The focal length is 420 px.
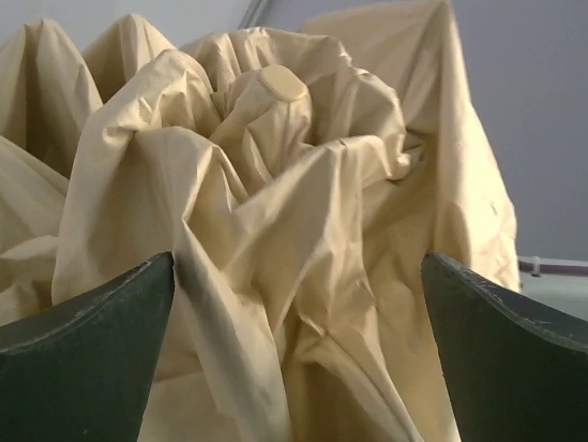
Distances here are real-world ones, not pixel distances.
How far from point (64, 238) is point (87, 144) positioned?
0.035 meters

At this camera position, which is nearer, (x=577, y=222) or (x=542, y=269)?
(x=542, y=269)

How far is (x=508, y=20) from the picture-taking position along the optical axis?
0.642 metres

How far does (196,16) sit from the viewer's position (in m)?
0.819

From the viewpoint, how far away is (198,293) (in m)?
0.138

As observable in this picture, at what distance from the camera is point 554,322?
0.084m

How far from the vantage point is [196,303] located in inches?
5.48

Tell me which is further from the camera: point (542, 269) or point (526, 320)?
point (542, 269)

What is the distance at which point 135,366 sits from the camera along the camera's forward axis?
0.115 meters

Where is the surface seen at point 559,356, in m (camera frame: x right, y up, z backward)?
(0.045, -0.023, -0.069)

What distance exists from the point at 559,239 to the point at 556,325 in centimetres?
72.8

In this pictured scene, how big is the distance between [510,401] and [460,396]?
30 mm

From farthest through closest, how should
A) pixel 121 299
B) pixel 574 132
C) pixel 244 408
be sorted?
pixel 574 132 → pixel 244 408 → pixel 121 299

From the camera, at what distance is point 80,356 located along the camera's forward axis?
0.288 feet

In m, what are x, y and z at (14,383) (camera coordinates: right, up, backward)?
(-0.045, -0.026, -0.068)

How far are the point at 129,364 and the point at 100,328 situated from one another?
2.1 cm

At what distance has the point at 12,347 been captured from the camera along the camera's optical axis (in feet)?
0.236
